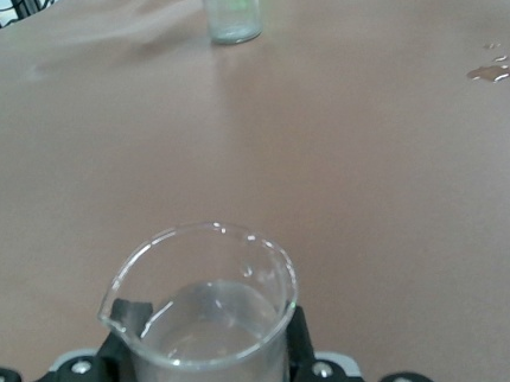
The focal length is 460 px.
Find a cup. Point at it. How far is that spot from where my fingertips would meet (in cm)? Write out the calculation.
Where the fingertips would meet: pixel (217, 330), depth: about 16.4 cm
Cup: pixel (201, 303), depth: about 17.3 cm
Ahead = object depth - fingertip depth = 17.3 - 16.4 = 0.9 cm
Right of the fingertips: about -0.7 cm
Down from the fingertips: about -0.7 cm
Straight-line distance = sqrt(ahead^2 + right^2 + down^2) = sqrt(0.9^2 + (-0.7)^2 + (-0.7)^2) = 1.3 cm
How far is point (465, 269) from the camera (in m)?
0.256
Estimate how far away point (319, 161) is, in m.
0.357
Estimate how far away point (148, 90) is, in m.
0.507
